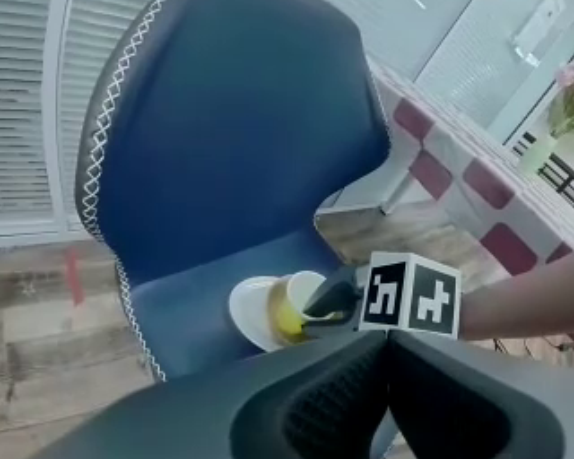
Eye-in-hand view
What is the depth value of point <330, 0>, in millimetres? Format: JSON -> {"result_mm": 585}
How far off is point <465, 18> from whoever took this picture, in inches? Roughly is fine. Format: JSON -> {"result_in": 28}
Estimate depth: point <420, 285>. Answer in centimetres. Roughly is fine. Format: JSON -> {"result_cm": 19}
